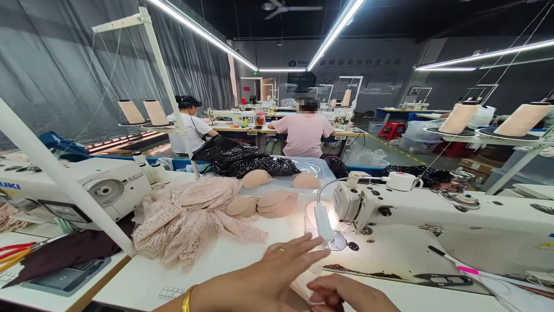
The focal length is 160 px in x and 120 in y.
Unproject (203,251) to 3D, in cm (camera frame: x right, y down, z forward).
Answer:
(-16.8, 29.2, 36.2)

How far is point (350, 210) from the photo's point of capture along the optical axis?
307 millimetres

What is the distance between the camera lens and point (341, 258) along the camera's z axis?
372mm

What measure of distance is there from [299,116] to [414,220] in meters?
1.124

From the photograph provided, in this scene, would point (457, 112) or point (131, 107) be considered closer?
point (457, 112)

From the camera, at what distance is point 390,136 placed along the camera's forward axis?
386.2 cm

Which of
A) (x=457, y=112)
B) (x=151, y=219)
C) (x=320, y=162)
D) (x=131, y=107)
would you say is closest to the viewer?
(x=151, y=219)

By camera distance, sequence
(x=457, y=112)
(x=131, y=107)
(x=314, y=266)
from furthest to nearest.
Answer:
(x=131, y=107), (x=457, y=112), (x=314, y=266)

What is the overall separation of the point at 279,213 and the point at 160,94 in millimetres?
3683

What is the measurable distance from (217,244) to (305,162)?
590mm

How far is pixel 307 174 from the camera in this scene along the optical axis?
0.696 meters

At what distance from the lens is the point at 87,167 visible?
0.372m

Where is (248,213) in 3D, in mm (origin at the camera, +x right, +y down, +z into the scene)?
(-84, 228, 478)

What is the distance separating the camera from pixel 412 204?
0.322 meters

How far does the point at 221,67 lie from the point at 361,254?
5792 millimetres

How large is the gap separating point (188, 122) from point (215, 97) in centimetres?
396.9

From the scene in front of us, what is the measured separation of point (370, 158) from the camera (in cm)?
172.1

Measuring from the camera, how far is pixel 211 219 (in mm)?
427

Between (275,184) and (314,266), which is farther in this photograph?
(275,184)

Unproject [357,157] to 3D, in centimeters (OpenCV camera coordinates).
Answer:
(85.5, 1.7, 175.4)

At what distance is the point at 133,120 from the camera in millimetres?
608

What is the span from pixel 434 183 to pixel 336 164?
1.108 ft

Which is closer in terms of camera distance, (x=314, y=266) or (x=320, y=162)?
(x=314, y=266)
